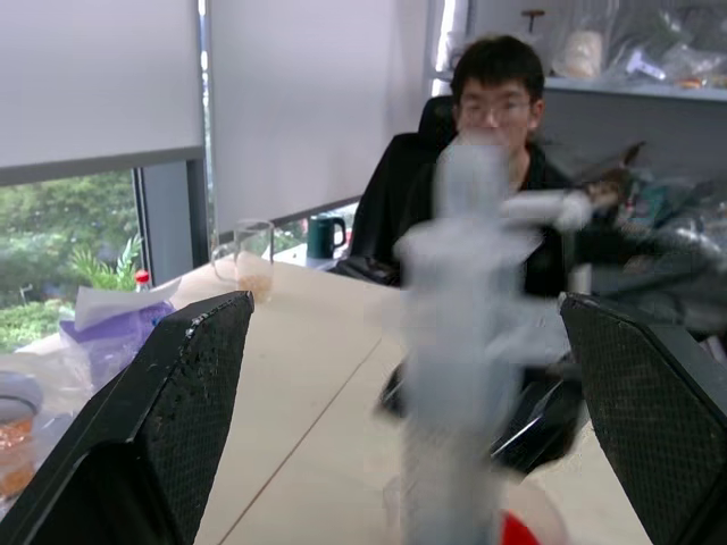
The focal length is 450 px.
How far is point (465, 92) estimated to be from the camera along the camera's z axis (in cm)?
89.8

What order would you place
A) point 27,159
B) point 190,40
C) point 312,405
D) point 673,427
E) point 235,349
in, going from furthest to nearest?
1. point 190,40
2. point 27,159
3. point 312,405
4. point 235,349
5. point 673,427

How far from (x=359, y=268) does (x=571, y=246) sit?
845 millimetres

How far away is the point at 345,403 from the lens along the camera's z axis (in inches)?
19.13

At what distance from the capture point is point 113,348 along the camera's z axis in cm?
41.6

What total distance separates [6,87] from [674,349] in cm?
83.8

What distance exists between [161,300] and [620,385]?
1.573ft

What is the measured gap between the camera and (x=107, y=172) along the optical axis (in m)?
0.779

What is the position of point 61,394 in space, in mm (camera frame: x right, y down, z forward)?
(-246, 97, 359)

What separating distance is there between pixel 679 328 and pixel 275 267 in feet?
2.501

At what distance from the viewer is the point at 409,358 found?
134mm

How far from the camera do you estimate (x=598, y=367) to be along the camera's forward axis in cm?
8.8

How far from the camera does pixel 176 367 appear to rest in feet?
0.218

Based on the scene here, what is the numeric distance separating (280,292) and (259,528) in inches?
16.89

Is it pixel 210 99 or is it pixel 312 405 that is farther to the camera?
pixel 210 99

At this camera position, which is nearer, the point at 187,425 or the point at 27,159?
the point at 187,425

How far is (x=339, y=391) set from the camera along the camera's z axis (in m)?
0.503

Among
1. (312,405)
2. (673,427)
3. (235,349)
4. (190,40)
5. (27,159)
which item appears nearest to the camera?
(673,427)

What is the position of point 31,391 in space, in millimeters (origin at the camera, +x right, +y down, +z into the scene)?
(-260, 91, 344)

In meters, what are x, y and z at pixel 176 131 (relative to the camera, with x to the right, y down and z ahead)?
(-0.371, -0.285, 0.877)

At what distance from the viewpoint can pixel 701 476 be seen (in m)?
0.061

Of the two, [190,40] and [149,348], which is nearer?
[149,348]

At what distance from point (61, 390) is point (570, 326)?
1.337 ft
